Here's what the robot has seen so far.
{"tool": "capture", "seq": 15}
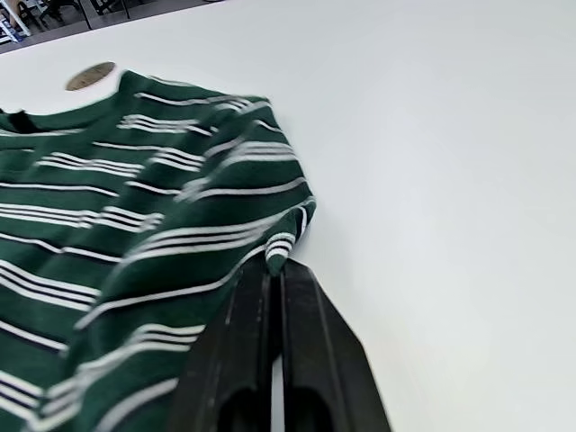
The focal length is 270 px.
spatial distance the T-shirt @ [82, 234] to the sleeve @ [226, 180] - 77 mm
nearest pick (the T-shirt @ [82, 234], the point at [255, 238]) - the point at [255, 238]
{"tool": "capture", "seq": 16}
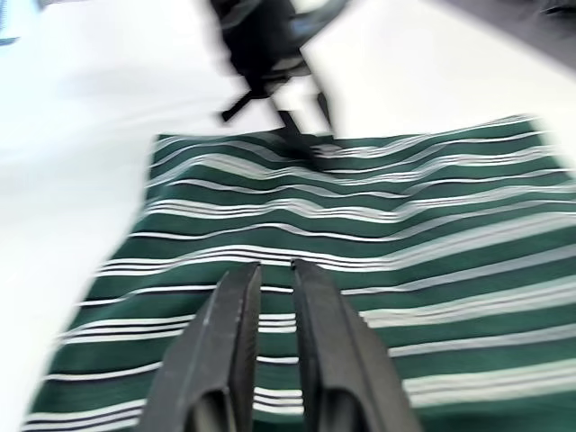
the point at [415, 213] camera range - 213 mm
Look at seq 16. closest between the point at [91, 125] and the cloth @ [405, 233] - the cloth @ [405, 233]
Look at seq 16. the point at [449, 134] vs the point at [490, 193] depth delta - 48 mm
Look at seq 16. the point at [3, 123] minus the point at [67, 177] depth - 52 mm
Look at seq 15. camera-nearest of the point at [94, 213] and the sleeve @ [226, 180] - the sleeve @ [226, 180]
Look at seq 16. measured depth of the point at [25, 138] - 294 mm
